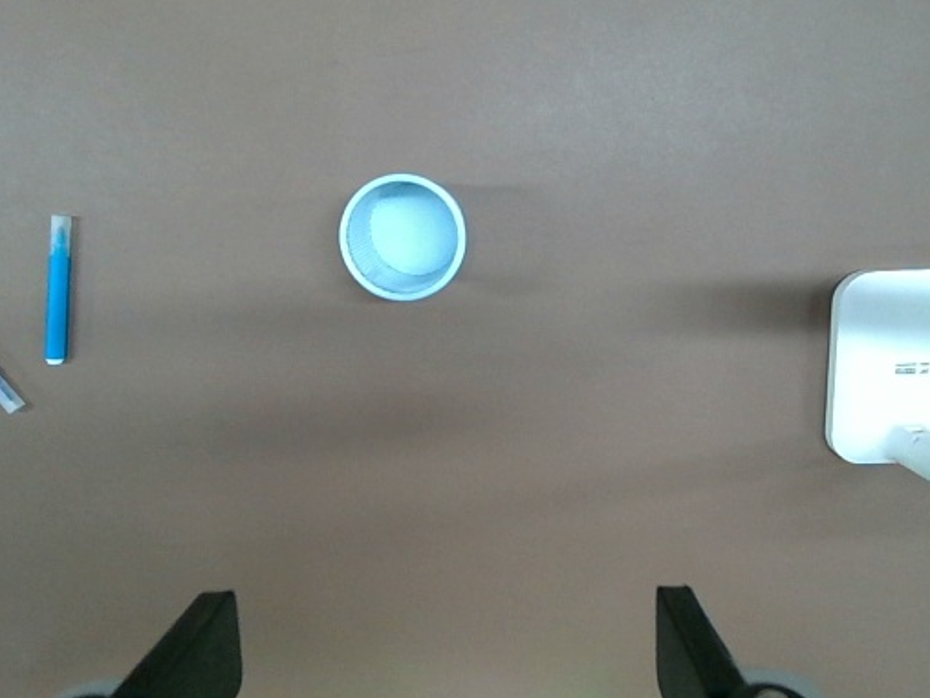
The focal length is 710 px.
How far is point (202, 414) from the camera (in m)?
0.641
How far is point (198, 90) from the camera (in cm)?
58.0
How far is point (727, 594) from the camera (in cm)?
66.4
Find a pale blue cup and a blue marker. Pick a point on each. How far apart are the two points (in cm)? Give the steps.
Pale blue cup: at (401, 237), depth ≈ 59.6 cm
Blue marker: at (61, 288), depth ≈ 61.0 cm
Offset in the image plane ≈ 30.1 cm
Depth offset = 61.0 - 59.6 = 1.4 cm
Distance = √(offset in the image plane² + depth offset²) = √(30.1² + 1.4²) = 30.1 cm
